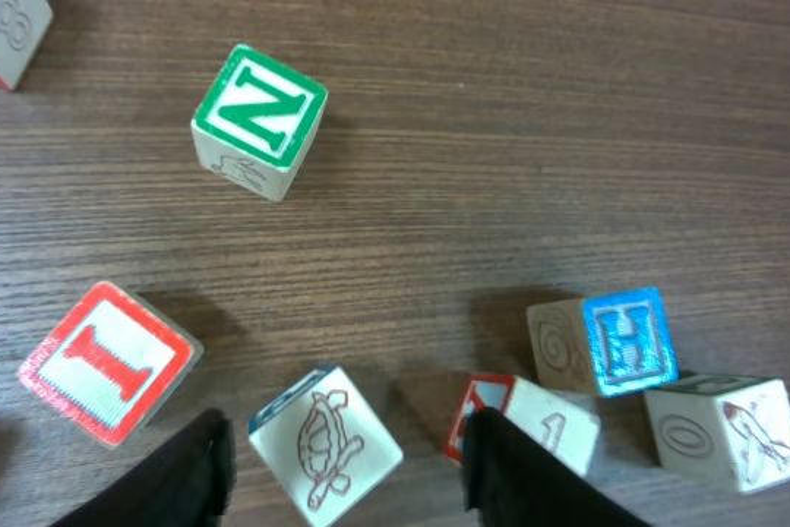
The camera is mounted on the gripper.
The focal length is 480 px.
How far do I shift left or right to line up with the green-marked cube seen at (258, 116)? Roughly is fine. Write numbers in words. twenty-seven millimetres to the left
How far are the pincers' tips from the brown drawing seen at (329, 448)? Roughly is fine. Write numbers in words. thirty-two millimetres
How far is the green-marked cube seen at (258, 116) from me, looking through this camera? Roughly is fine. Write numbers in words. one hundred thirty-four millimetres
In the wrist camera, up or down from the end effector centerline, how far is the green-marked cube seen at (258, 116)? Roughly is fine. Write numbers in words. fifty-one millimetres up
